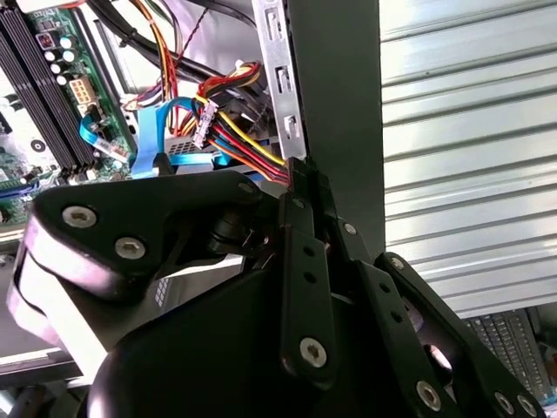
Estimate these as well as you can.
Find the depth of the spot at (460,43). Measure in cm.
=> approx. 30 cm
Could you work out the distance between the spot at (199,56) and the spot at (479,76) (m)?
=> approx. 0.26 m
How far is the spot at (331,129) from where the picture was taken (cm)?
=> approx. 16 cm
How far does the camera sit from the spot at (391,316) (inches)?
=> approx. 3 in
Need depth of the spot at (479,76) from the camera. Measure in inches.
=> approx. 13 in
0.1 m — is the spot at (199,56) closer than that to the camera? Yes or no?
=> no
